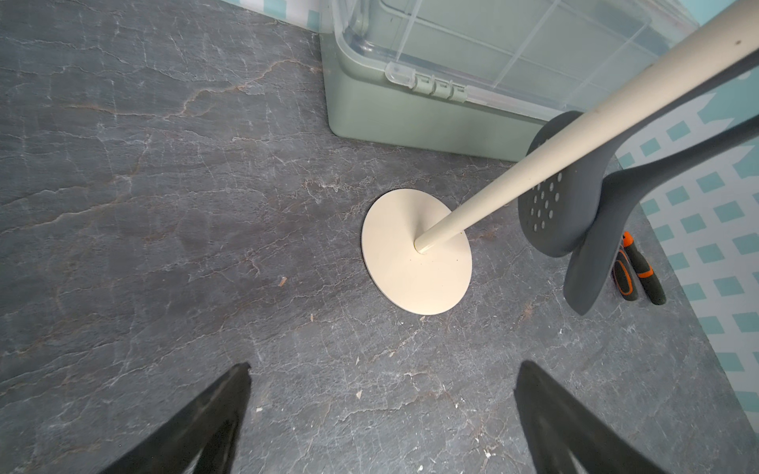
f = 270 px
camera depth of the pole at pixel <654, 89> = 11.3 centimeters
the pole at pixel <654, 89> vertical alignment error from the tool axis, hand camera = up by 8.7 centimeters
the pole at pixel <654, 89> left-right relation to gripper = right
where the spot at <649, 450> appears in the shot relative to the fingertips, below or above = below
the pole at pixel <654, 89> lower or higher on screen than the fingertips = higher
